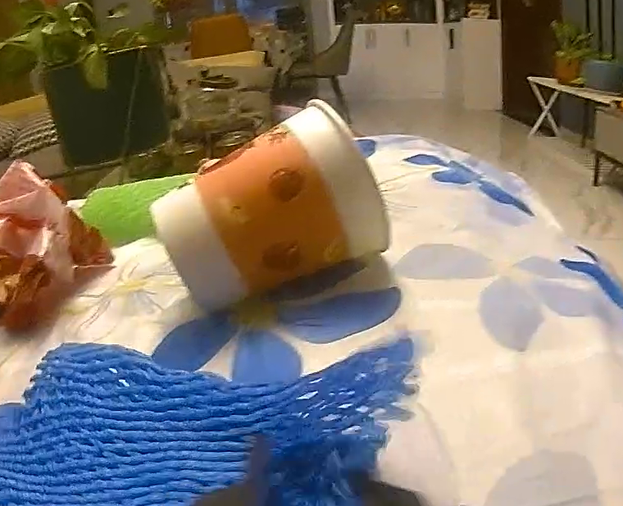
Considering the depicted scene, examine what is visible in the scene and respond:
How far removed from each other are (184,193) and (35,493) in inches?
4.73

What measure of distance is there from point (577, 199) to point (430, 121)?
1.841 m

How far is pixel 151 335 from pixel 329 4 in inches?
194.48

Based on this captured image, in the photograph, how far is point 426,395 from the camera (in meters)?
0.149

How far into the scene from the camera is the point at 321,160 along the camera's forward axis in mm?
182

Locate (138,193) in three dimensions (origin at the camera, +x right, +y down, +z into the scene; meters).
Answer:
(-0.122, -0.045, 0.346)

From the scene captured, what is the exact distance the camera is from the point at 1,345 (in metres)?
0.223

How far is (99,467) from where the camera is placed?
13.0 cm

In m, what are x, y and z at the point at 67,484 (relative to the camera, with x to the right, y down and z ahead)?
(-0.073, 0.067, 0.127)

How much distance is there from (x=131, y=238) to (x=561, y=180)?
2296 mm

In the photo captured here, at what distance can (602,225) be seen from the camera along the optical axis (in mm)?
1700

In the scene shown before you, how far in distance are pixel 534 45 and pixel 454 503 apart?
4033mm

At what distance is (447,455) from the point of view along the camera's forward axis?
0.422ft

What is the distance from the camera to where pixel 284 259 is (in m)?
0.191

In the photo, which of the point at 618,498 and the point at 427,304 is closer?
the point at 618,498

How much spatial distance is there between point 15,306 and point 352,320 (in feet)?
0.550

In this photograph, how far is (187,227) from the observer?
0.604ft

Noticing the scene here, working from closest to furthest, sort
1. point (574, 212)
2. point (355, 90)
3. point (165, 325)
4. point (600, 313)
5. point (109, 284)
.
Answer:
point (600, 313) < point (165, 325) < point (109, 284) < point (574, 212) < point (355, 90)

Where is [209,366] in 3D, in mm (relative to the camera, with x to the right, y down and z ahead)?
(-37, 41, 179)

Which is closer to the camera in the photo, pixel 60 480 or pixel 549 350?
pixel 60 480

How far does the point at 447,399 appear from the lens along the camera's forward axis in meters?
0.147

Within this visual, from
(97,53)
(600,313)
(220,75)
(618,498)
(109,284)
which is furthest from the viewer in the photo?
(220,75)

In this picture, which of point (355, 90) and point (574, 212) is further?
point (355, 90)
